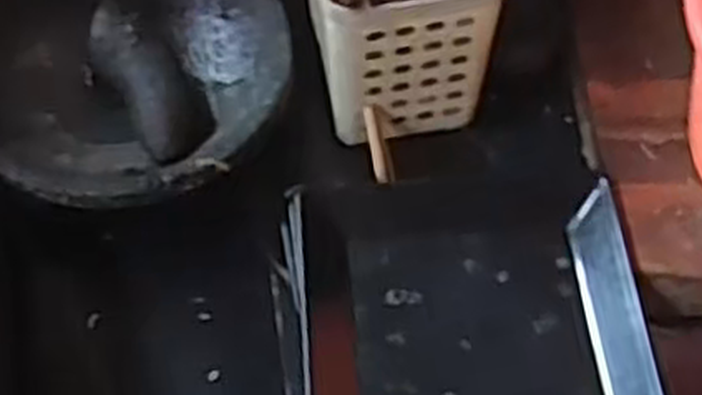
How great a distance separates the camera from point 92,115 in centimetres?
70.9

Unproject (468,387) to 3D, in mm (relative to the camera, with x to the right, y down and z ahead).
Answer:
(66, 107, 609)

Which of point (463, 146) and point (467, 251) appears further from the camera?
point (463, 146)

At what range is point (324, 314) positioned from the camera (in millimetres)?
630

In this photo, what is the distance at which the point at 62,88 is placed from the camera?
0.718 metres

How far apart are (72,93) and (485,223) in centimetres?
30.3

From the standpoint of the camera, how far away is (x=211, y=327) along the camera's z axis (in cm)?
65.5

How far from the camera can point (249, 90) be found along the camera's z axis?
0.702 meters

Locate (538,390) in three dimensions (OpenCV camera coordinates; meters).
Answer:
(0.105, 0.108, 0.606)

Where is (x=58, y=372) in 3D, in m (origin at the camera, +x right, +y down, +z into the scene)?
(-0.169, 0.101, 0.631)

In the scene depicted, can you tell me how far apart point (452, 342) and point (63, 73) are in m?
0.316

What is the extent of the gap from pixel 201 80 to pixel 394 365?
24.0 cm

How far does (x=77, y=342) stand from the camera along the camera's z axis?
64.2cm

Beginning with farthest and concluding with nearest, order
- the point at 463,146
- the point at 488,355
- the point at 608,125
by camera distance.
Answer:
the point at 463,146
the point at 608,125
the point at 488,355

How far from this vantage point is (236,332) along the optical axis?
2.141ft

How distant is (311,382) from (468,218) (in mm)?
231

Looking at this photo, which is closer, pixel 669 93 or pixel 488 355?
pixel 488 355

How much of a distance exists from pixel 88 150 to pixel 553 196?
31.9 centimetres

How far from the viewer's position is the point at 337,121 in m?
0.727

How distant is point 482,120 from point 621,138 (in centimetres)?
11.7

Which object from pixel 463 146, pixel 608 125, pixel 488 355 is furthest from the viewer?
pixel 463 146

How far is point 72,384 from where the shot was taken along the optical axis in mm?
629

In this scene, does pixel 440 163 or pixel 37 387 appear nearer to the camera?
pixel 37 387
